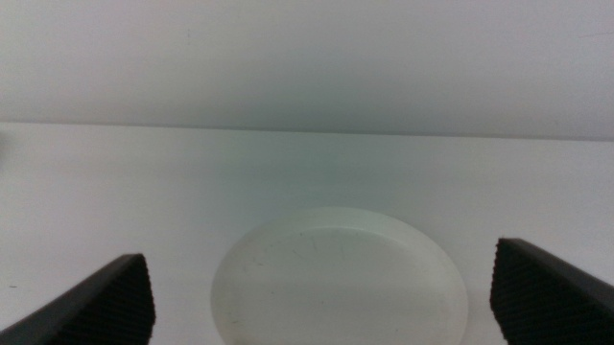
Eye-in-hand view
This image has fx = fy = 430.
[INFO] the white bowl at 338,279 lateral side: right
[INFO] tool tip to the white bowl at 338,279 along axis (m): 0.20
